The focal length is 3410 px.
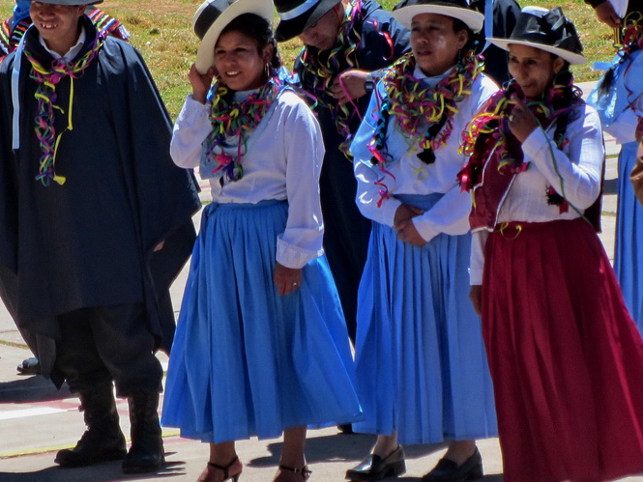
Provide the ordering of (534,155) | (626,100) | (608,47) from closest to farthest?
(534,155)
(626,100)
(608,47)

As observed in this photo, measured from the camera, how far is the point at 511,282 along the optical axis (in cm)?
1115

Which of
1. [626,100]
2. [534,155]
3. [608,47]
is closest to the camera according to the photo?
[534,155]

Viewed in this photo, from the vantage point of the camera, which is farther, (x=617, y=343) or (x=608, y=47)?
(x=608, y=47)

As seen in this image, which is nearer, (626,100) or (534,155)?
(534,155)

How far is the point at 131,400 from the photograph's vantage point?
13.4 metres

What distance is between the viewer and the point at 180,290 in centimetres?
2010

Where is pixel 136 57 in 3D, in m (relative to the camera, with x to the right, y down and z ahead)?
(-0.74, -0.73, 13.59)

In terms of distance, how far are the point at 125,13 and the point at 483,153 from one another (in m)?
21.6

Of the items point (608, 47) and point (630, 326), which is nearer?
point (630, 326)

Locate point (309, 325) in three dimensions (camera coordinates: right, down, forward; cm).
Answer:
(-4, 30, 1236)

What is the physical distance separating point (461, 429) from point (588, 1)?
578 centimetres

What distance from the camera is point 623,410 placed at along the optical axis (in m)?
10.8

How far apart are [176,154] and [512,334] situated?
2012mm

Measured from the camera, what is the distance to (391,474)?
42.5 ft

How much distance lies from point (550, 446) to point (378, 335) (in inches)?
77.7

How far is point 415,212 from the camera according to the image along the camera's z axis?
40.8 ft

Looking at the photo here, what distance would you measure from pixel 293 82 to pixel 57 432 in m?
2.62

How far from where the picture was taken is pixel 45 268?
43.9 ft

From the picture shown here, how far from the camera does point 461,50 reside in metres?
12.5

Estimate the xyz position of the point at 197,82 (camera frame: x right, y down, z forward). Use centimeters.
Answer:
(-45, -58, 1251)

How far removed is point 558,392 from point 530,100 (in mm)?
1020

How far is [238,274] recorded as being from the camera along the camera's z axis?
12.4m
